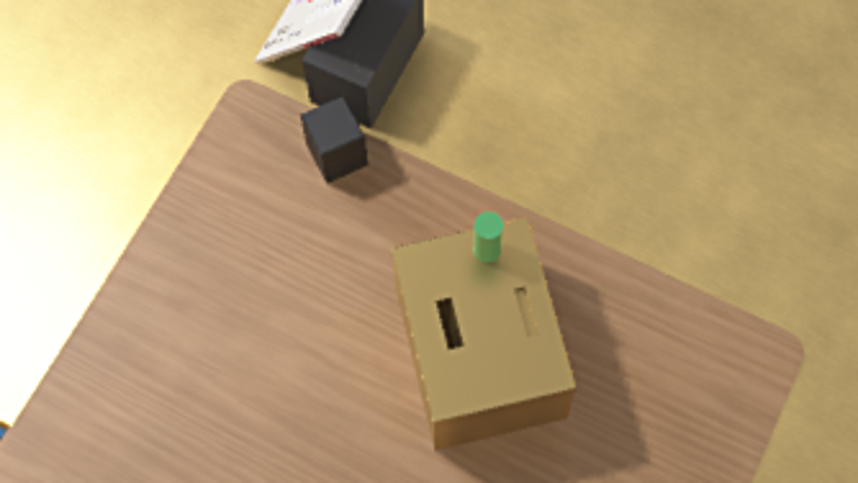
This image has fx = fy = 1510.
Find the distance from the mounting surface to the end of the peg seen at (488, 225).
0.037 m

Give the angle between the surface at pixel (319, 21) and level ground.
54°

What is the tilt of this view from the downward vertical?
21°

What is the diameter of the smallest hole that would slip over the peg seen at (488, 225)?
0.015 m

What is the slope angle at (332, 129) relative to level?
1°

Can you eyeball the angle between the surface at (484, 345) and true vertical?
90°

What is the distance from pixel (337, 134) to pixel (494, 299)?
0.143 m

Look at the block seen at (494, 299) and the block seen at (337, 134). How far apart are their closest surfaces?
0.078 m

